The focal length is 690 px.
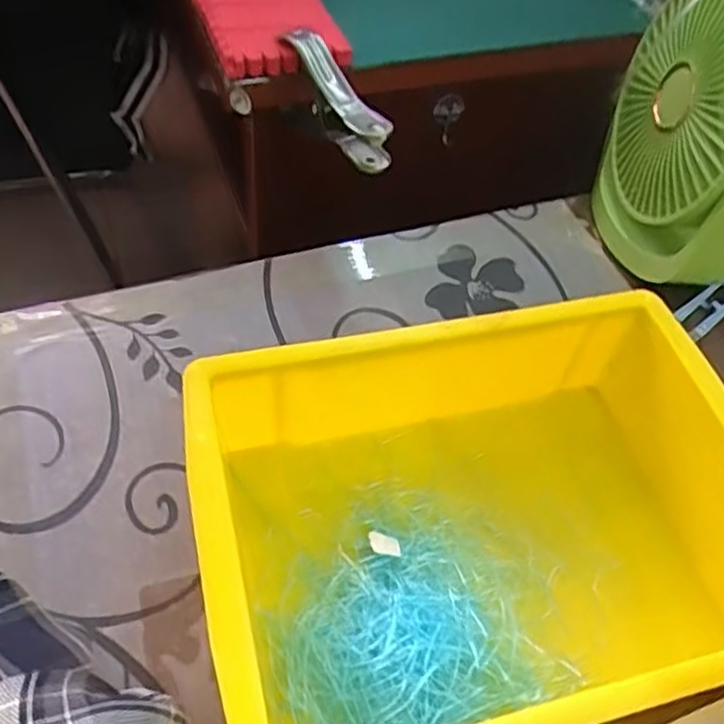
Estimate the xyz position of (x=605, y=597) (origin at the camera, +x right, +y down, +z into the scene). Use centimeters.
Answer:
(11.6, 11.3, 33.2)

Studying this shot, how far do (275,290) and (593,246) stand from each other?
0.722ft

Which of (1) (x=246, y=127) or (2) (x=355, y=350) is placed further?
(1) (x=246, y=127)

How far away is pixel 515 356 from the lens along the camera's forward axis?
1.171 ft

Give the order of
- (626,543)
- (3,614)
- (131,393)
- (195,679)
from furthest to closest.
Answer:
(131,393) → (626,543) → (195,679) → (3,614)

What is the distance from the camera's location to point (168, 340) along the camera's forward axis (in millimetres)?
407

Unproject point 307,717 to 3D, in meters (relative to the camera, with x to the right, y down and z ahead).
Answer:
(-0.022, 0.146, 0.285)

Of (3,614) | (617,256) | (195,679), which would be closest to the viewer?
(3,614)

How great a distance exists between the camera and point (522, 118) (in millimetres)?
547

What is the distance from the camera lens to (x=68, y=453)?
1.177ft

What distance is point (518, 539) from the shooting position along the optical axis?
13.60 inches

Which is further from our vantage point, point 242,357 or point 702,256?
point 702,256

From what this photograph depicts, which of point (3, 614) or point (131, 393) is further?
point (131, 393)

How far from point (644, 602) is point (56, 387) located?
32.2 centimetres

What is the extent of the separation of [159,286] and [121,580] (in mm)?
179

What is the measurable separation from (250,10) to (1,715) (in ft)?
1.289

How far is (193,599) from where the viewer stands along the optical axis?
32.0 centimetres

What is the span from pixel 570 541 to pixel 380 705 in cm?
12.9

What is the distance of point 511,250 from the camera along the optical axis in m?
0.464

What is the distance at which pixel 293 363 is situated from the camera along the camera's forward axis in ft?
1.034

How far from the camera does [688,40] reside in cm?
39.1

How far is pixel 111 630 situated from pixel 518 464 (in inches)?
8.43

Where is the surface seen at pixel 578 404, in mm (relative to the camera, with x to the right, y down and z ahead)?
(122, 24, 391)
